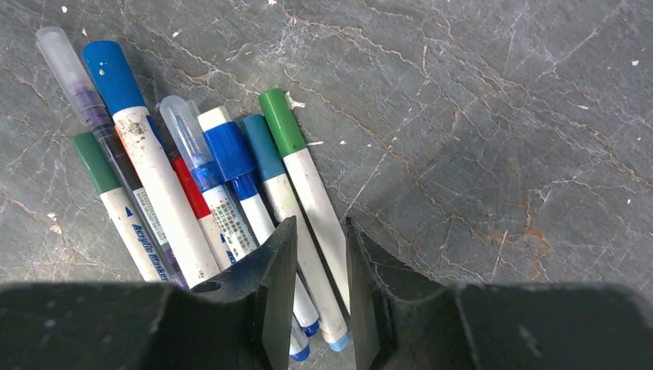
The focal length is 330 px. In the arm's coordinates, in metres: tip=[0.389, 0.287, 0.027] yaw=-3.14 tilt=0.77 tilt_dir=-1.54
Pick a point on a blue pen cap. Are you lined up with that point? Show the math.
Blue pen cap: pixel (270, 169)
Where the gripper would land if lowered straight down: (322, 219)
Error right in the picture ≈ -0.023 m
Error up in the picture ≈ 0.024 m
Picture right, in the arm's axes = (cos(yaw), sin(yaw)) = (cos(-3.14), sin(-3.14)) = (-1.000, -0.002)
Picture up, in the arm's axes = (-sin(yaw), cos(yaw)) = (0.002, -1.000)
Move = error right × picture right + error up × picture up = -0.023 × (-1.000, -0.002) + 0.024 × (0.002, -1.000) = (0.023, -0.024) m
Target = tip + move = (0.389, 0.287) + (0.023, -0.024) = (0.412, 0.263) m
Distance to move = √(0.023² + (-0.024)²) = 0.033 m
Lined up (within 0.02 m)? 0.033 ≥ 0.02, so no
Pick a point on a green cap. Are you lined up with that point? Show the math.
Green cap: pixel (284, 129)
Where the gripper would land if lowered straight down: (322, 219)
Error right in the picture ≈ -0.017 m
Error up in the picture ≈ 0.042 m
Picture right, in the arm's axes = (cos(yaw), sin(yaw)) = (cos(-3.14), sin(-3.14)) = (-1.000, -0.002)
Picture up, in the arm's axes = (-sin(yaw), cos(yaw)) = (0.002, -1.000)
Move = error right × picture right + error up × picture up = -0.017 × (-1.000, -0.002) + 0.042 × (0.002, -1.000) = (0.017, -0.042) m
Target = tip + move = (0.389, 0.287) + (0.017, -0.042) = (0.406, 0.245) m
Distance to move = √(0.017² + (-0.042)²) = 0.045 m
Lined up (within 0.02 m)? 0.045 ≥ 0.02, so no
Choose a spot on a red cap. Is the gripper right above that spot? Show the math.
Red cap: pixel (198, 203)
Where the gripper would land if lowered straight down: (322, 219)
Error right in the picture ≈ -0.057 m
Error up in the picture ≈ 0.008 m
Picture right, in the arm's axes = (cos(yaw), sin(yaw)) = (cos(-3.14), sin(-3.14)) = (-1.000, -0.002)
Picture up, in the arm's axes = (-sin(yaw), cos(yaw)) = (0.002, -1.000)
Move = error right × picture right + error up × picture up = -0.057 × (-1.000, -0.002) + 0.008 × (0.002, -1.000) = (0.057, -0.008) m
Target = tip + move = (0.389, 0.287) + (0.057, -0.008) = (0.446, 0.279) m
Distance to move = √(0.057² + (-0.008)²) = 0.058 m
Lined up (within 0.02 m)? 0.058 ≥ 0.02, so no
